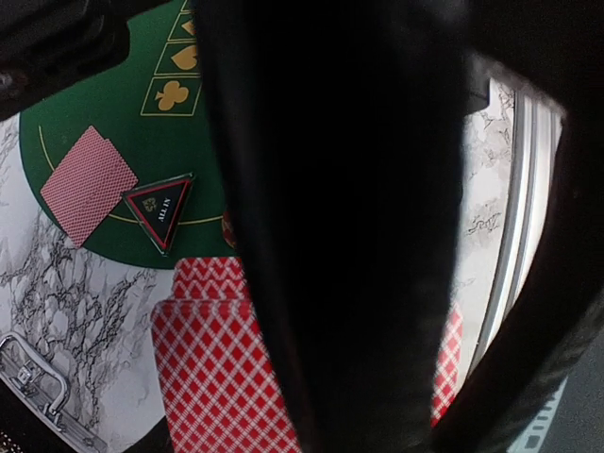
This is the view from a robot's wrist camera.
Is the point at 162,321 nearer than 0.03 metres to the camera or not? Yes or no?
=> No.
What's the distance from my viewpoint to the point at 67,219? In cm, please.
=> 24 centimetres.
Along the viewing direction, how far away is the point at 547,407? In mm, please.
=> 226 millimetres.
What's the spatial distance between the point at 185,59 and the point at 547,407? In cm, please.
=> 50 centimetres.
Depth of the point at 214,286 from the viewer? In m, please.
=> 0.07 metres.
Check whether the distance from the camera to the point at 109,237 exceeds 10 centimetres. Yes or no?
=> Yes.
